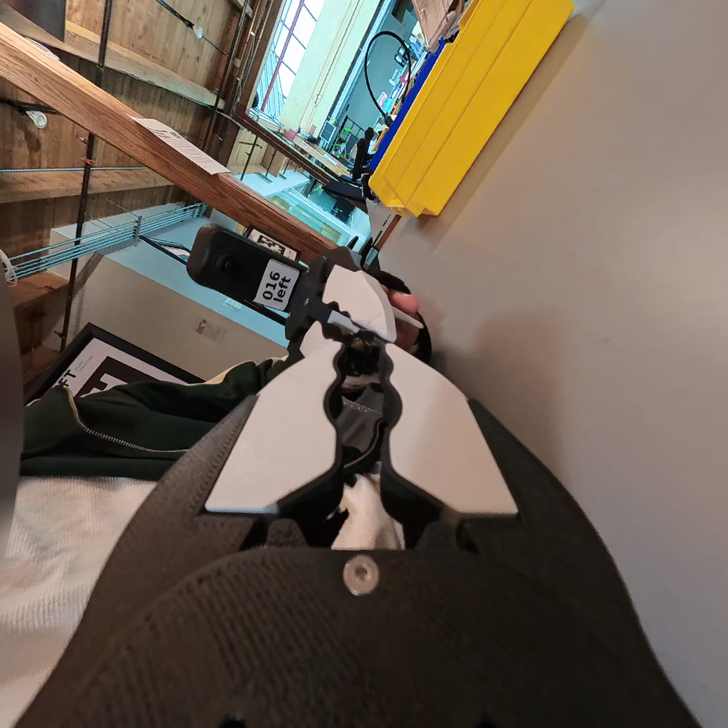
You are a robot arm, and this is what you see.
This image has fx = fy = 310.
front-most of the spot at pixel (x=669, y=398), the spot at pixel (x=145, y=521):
The spot at pixel (x=145, y=521)
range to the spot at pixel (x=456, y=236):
14.3 inches
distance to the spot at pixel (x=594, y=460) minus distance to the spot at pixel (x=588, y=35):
-7.2 inches
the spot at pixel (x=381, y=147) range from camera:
30.2 inches
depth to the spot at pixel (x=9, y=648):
6.5 inches
